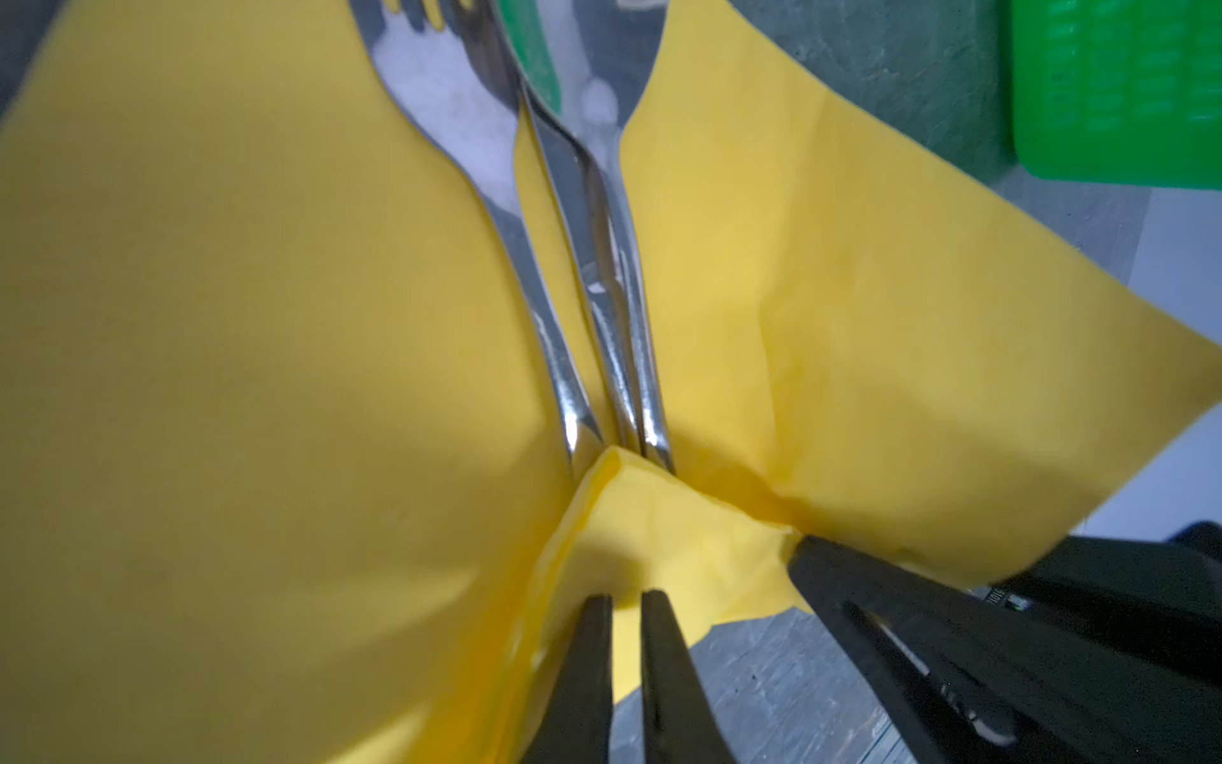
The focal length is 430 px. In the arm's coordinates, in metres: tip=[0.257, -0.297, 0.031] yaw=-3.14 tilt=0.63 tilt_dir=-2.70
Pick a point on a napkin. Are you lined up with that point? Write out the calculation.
Napkin: at (303, 547)
Going straight down, the gripper lands at: (578, 581)
Gap right in the picture ≈ -0.052 m
Gap up in the picture ≈ 0.028 m
Picture right, in the arm's axes = (cos(yaw), sin(yaw)) = (cos(-3.14), sin(-3.14)) = (-1.000, -0.002)
Picture up, in the arm's axes = (-sin(yaw), cos(yaw)) = (0.002, -1.000)
Move = gap right × picture right + gap up × picture up = -0.052 × (-1.000, -0.002) + 0.028 × (0.002, -1.000) = (0.052, -0.028) m
Target = tip + move = (0.257, -0.297) + (0.052, -0.028) = (0.309, -0.325) m
Distance to move = √(0.052² + (-0.028)²) = 0.059 m
Lined up (within 0.02 m)? 0.059 ≥ 0.02, so no
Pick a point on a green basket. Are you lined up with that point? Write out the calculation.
Green basket: at (1117, 65)
Going straight down, the gripper lands at: (578, 581)
Gap right in the picture ≈ 0.185 m
Gap up in the picture ≈ 0.135 m
Picture right, in the arm's axes = (cos(yaw), sin(yaw)) = (cos(-3.14), sin(-3.14)) = (-1.000, -0.002)
Picture up, in the arm's axes = (-sin(yaw), cos(yaw)) = (0.002, -1.000)
Move = gap right × picture right + gap up × picture up = 0.185 × (-1.000, -0.002) + 0.135 × (0.002, -1.000) = (-0.185, -0.135) m
Target = tip + move = (0.257, -0.297) + (-0.185, -0.135) = (0.072, -0.432) m
Distance to move = √((-0.185)² + (-0.135)²) = 0.229 m
Lined up (within 0.02 m)? 0.229 ≥ 0.02, so no
